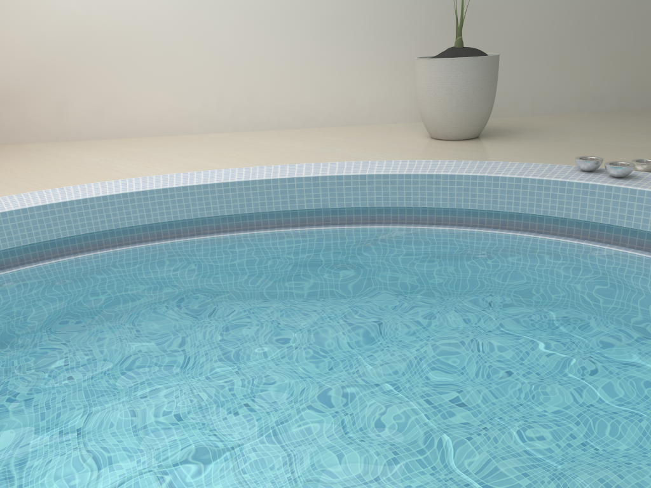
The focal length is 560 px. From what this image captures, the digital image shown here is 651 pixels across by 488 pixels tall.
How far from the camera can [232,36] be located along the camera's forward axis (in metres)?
5.29

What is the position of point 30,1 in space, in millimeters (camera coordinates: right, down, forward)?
(-2696, -2219, 5159)

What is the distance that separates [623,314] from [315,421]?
53.1 inches

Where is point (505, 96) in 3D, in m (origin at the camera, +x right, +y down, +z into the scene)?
(1.77, -1.44, 5.52)

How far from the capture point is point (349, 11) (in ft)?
17.2

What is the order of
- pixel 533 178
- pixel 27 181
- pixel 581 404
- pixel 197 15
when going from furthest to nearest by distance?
pixel 197 15
pixel 27 181
pixel 533 178
pixel 581 404

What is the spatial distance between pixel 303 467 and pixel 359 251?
163cm

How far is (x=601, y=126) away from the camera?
15.8 feet

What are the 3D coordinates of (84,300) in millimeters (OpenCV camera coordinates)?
(-1126, 263, 2639)

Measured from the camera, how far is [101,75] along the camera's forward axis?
17.7ft

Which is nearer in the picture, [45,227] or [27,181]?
[45,227]

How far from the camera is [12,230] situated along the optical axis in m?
2.98

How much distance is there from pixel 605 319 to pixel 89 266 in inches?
99.2

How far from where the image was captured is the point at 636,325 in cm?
216

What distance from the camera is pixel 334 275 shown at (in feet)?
9.06

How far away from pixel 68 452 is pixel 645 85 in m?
5.88

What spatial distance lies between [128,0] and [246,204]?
3011 millimetres

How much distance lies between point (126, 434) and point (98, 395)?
269 millimetres

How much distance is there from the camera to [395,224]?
11.2 feet

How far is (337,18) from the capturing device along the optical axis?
525cm

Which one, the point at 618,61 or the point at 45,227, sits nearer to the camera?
the point at 45,227

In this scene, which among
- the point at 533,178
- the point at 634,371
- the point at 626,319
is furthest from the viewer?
the point at 533,178

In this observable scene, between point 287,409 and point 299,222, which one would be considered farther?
point 299,222
